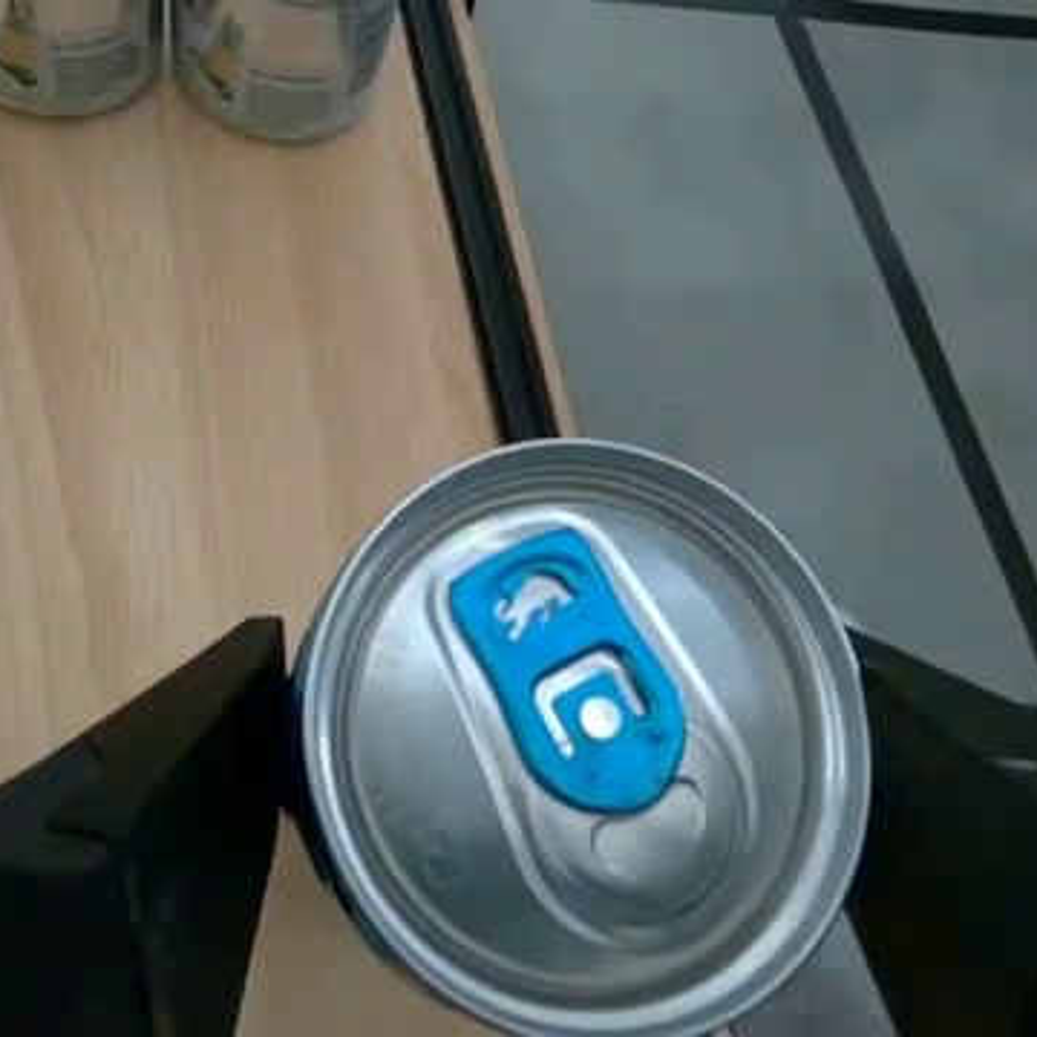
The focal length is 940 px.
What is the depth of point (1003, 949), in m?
0.07
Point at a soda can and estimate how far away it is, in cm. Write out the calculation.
Location: (583, 733)
Endpoints: (294, 732), (864, 742)
Span in pixels = √((864 − 294)² + (742 − 732)²) = 570 px
Real span ≈ 5.2 cm
Depth = focal length × real span ÷ span in pixels = 940 × 5.2 ÷ 570 = 8.6 cm
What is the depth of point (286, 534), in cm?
21.9
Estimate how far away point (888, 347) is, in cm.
167.2
